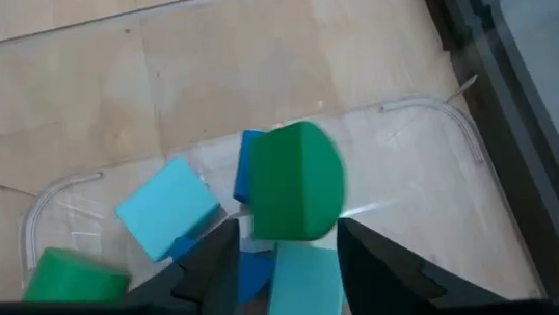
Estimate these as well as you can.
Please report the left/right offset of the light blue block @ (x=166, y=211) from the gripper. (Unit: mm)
left: 48 mm

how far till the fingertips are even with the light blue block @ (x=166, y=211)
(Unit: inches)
1.3 in

